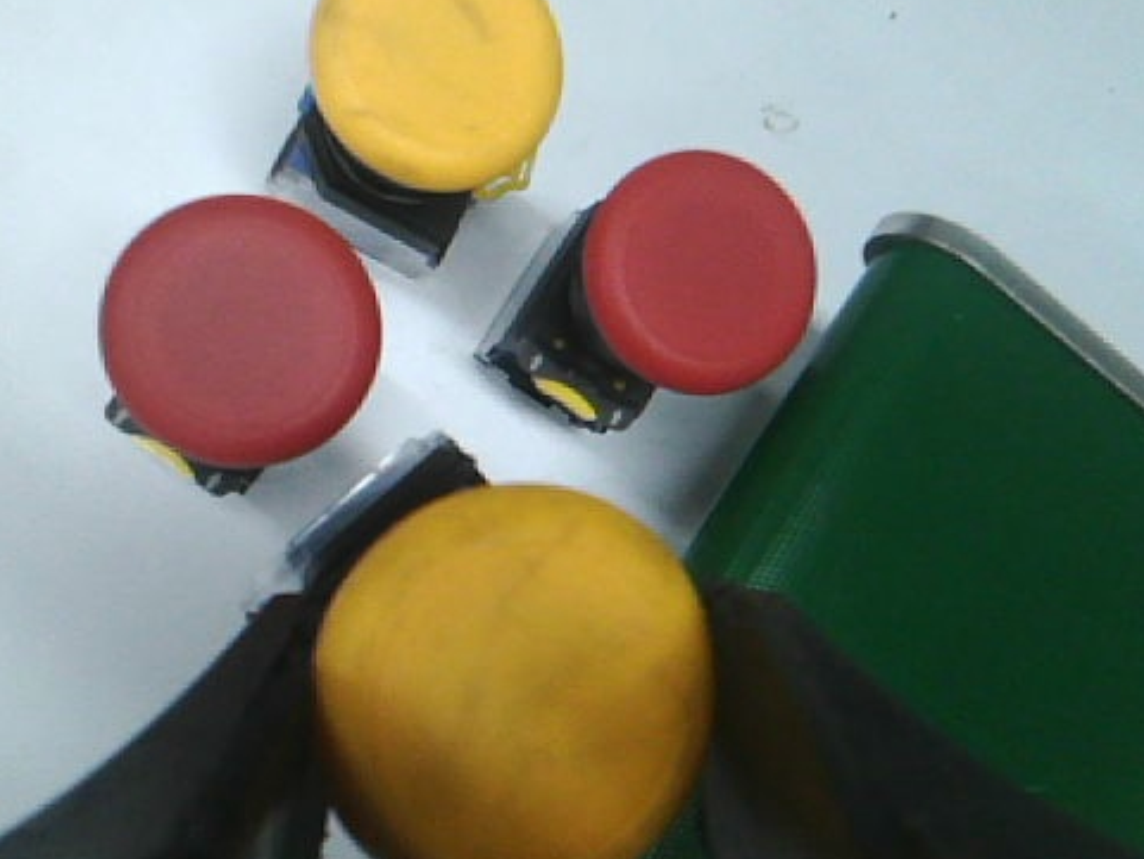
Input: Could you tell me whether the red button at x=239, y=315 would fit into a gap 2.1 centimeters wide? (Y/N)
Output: N
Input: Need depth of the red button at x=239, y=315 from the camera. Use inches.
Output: Roughly 6.4 inches.
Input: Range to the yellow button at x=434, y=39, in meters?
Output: It's 0.172 meters away.
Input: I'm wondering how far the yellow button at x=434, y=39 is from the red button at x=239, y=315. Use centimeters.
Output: ~5.0 centimeters
